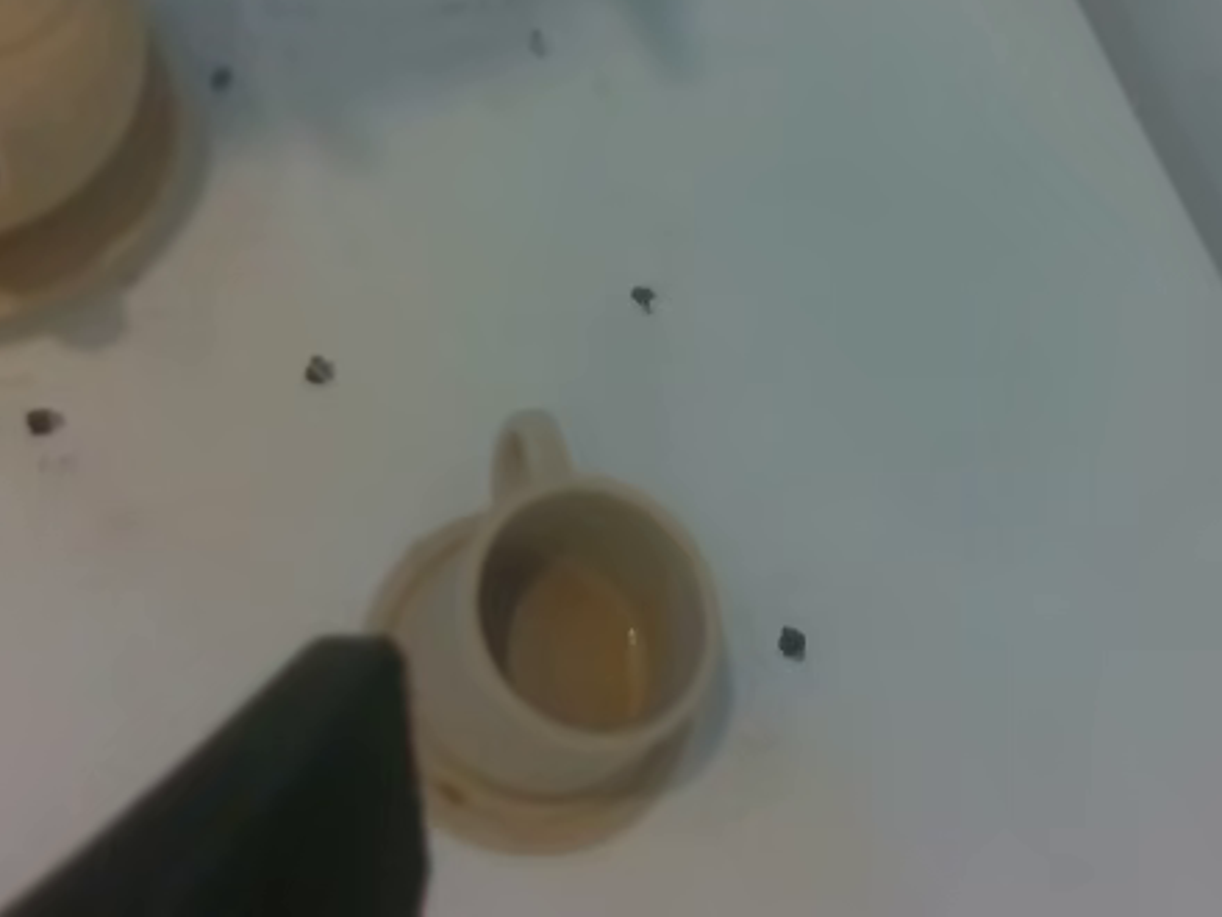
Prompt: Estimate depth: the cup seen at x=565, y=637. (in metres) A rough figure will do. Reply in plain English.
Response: Seen from the camera, the cup seen at x=565, y=637 lies at a depth of 0.35 metres.

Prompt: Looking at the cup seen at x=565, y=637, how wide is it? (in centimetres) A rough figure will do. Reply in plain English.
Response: The cup seen at x=565, y=637 measures 6 centimetres across.

